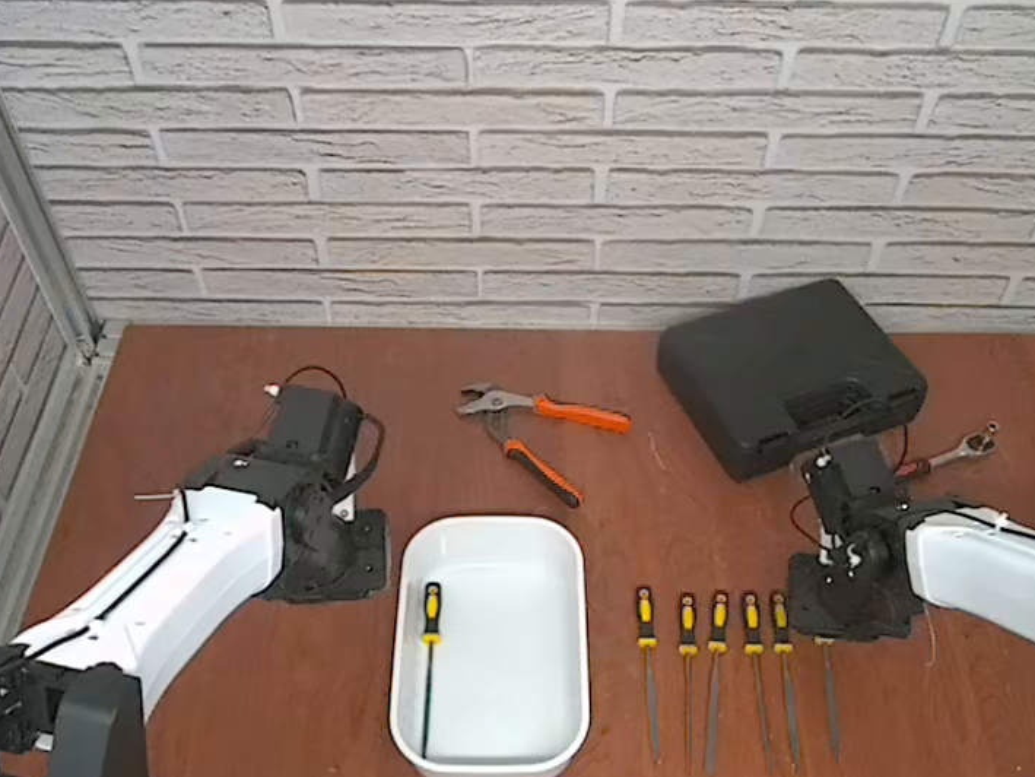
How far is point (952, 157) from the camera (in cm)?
109.1
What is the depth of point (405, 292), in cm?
123.6
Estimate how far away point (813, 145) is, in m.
1.08
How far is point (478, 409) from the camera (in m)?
1.15
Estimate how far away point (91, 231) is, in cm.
116.5
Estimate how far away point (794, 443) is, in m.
1.07
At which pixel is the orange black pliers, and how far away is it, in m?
(495, 403), 1.150 m
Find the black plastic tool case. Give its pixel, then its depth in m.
(767, 380), 1.127 m
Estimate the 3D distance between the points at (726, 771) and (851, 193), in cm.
61.5
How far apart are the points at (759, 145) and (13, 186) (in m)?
0.77
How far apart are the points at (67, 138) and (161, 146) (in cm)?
9.1
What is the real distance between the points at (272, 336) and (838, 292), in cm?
65.5
